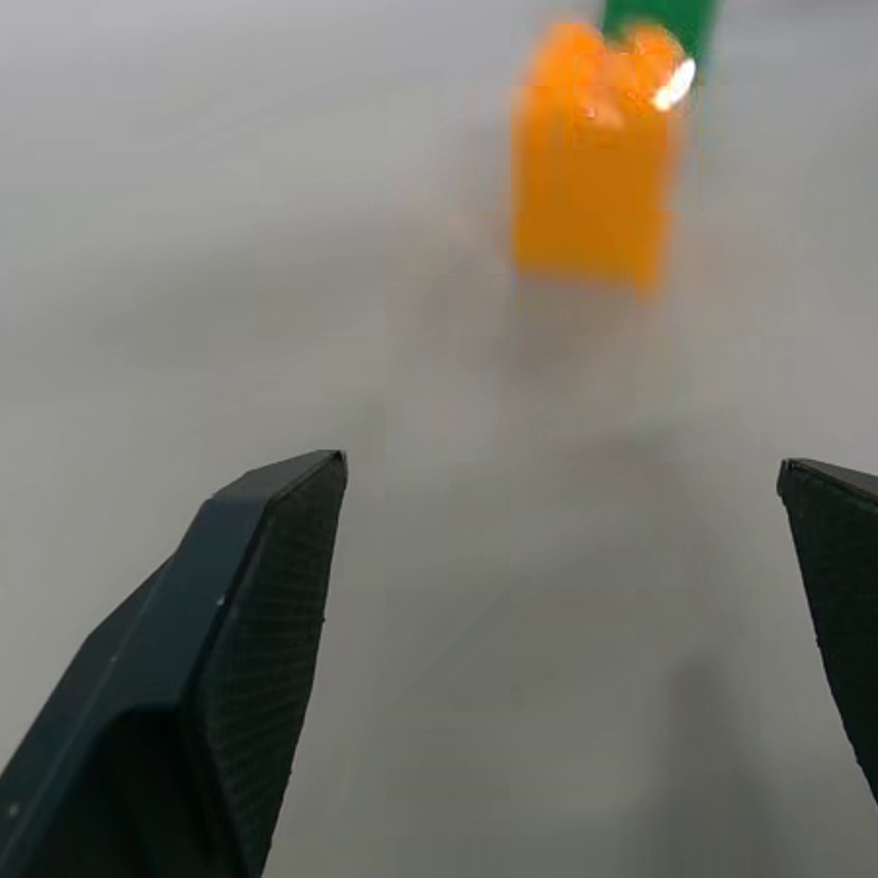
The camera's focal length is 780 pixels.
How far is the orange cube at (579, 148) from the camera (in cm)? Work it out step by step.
Physical span ≈ 3.2 cm
Endpoints: (517, 139), (675, 164)
Span in pixels = √((675 − 517)² + (164 − 139)²) = 160 px
Depth = focal length × physical span ÷ span in pixels = 780 × 3.2 ÷ 160 = 15.6 cm
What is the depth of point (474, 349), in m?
0.164
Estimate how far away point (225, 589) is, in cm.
6.4
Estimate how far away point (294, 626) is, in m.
0.079
